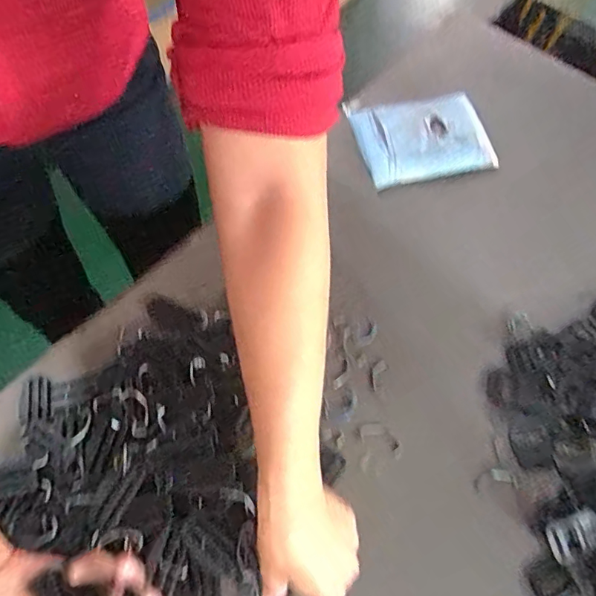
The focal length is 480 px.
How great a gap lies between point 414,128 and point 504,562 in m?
0.47

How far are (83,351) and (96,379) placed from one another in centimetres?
3.6

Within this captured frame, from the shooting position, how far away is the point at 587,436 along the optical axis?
459 millimetres

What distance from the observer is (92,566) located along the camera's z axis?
310mm

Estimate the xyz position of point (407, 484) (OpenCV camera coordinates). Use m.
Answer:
(0.101, 0.172, 0.442)

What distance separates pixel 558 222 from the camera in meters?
0.69

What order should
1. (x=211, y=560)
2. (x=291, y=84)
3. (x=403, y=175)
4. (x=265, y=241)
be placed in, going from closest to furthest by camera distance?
(x=291, y=84) < (x=265, y=241) < (x=211, y=560) < (x=403, y=175)

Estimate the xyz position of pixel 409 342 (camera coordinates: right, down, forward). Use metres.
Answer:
(0.117, 0.046, 0.504)

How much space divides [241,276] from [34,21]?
263mm

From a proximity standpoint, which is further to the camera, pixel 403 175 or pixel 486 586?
pixel 403 175

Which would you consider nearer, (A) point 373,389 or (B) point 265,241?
(B) point 265,241

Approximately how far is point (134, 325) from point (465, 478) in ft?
1.17

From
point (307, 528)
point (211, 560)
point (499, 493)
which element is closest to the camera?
point (307, 528)

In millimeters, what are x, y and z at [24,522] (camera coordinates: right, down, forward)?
(-229, 187, 400)

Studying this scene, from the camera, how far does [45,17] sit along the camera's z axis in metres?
0.36

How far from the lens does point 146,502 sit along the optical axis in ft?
1.34

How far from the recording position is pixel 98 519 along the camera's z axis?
400mm

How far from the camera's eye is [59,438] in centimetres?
43.3

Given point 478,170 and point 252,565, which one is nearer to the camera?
point 252,565

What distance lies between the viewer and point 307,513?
12.87 inches

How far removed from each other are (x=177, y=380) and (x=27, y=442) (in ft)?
0.46

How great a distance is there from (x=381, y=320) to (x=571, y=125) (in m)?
0.46

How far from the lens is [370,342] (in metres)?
0.50
